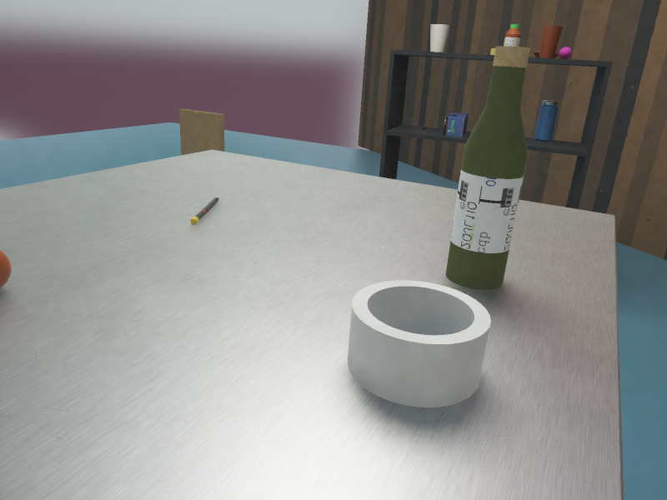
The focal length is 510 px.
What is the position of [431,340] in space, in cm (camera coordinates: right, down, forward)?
(6.2, 5.7, 32.5)

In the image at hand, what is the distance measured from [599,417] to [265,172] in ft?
2.466

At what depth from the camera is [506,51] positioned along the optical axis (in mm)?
460

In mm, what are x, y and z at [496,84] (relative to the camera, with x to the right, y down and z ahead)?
(150, -153, 473)

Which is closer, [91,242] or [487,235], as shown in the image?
[487,235]

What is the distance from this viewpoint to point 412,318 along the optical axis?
41.2 centimetres

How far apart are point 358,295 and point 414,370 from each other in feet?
0.248

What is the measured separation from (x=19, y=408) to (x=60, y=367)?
0.044 meters

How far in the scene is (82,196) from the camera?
0.755m

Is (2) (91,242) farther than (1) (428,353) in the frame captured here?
Yes

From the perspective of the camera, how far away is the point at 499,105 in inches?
18.66

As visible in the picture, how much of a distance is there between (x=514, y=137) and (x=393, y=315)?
8.20 inches

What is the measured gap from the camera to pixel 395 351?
329 mm

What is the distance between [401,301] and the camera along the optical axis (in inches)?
15.99

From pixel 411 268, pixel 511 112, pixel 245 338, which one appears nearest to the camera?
pixel 245 338

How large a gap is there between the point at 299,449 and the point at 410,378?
0.084 meters

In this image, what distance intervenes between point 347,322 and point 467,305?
11.0 centimetres

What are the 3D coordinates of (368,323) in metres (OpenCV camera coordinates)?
(0.023, 0.049, 0.341)

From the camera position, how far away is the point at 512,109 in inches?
18.66

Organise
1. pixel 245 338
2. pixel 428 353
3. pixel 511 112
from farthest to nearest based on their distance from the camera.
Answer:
pixel 511 112, pixel 245 338, pixel 428 353

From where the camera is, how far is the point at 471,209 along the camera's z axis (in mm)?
501

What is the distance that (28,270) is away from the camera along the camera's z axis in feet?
1.646

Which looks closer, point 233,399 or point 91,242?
point 233,399
